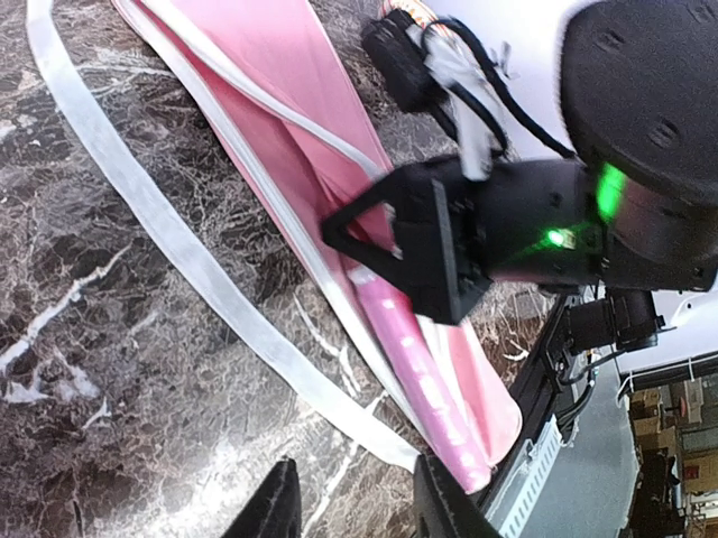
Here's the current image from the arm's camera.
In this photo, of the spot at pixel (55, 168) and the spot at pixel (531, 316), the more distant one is the spot at pixel (531, 316).
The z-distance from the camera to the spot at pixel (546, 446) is 353mm.
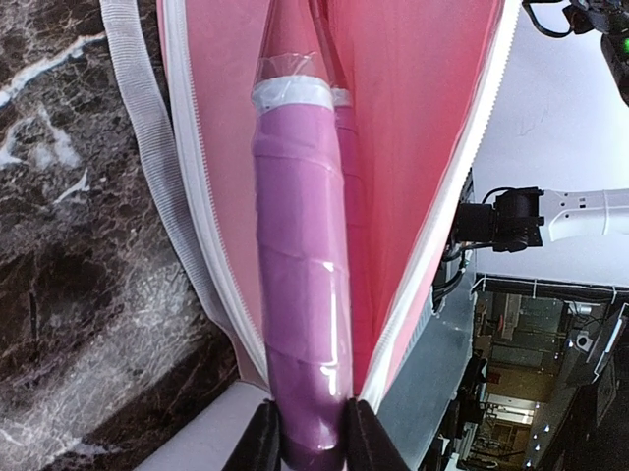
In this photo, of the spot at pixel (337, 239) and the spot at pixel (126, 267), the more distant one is the spot at pixel (126, 267).
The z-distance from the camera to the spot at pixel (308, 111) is 82mm.
